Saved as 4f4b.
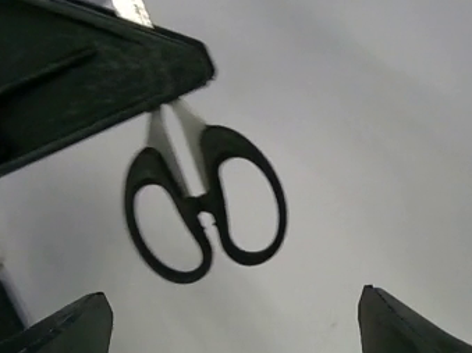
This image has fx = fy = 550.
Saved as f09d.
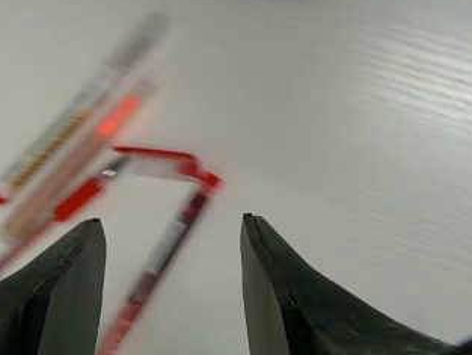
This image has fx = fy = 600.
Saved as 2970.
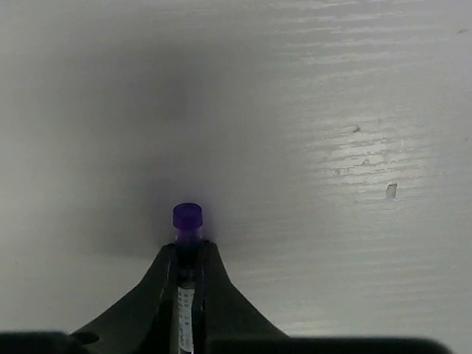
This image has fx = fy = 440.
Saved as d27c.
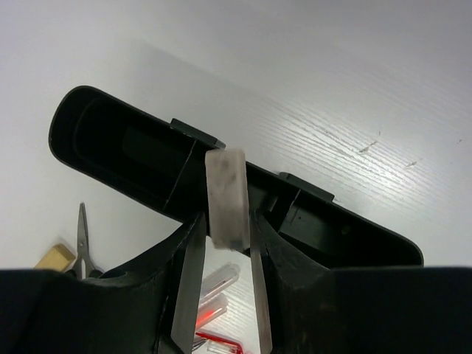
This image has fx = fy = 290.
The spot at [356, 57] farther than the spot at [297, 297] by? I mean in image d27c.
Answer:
about 217 mm
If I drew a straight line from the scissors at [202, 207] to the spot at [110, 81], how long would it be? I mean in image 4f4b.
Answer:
about 55 mm
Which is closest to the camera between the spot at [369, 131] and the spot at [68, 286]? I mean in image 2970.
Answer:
the spot at [369, 131]
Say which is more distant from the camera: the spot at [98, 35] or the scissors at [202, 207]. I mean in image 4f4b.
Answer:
the scissors at [202, 207]
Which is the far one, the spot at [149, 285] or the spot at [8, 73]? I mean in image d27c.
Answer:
the spot at [8, 73]
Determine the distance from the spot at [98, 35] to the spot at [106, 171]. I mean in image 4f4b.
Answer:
about 342 mm
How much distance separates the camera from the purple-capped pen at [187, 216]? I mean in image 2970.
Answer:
about 140 mm
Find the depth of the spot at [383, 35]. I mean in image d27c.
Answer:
about 257 mm
